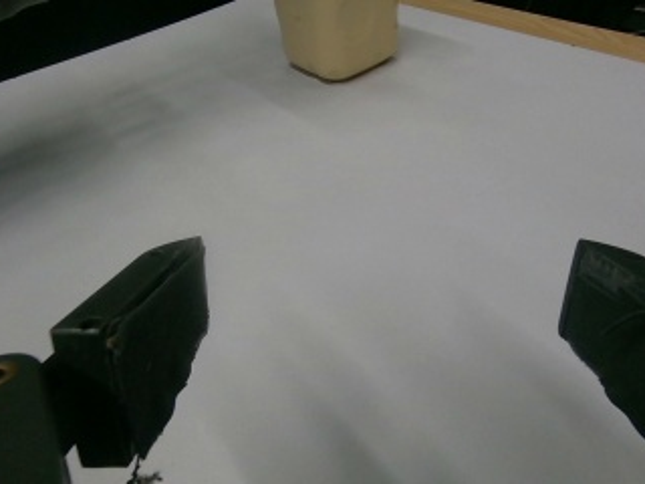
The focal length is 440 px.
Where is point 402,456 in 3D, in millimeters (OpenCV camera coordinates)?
(29, 78, 158)

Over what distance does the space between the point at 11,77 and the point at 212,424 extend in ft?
1.684

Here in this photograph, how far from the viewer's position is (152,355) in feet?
0.236

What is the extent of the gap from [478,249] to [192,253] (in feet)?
0.558

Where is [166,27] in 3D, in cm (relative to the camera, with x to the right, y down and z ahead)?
(-18.6, -25.6, 52.6)

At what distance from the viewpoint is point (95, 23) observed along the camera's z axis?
52.4cm

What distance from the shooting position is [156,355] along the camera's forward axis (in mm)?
73

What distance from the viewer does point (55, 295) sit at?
0.789 feet

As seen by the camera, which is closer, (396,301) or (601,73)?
(396,301)

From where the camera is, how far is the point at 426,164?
0.274 metres

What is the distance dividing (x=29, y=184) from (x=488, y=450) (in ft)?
1.116

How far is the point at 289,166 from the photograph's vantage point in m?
0.293

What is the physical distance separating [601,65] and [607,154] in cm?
12.1

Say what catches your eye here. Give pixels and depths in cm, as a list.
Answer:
- cup (337, 35): 33.5 cm

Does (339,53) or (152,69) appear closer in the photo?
(339,53)

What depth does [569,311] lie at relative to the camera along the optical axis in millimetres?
88

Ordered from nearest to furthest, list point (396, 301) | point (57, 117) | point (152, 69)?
point (396, 301) → point (57, 117) → point (152, 69)

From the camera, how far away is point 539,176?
0.251 m
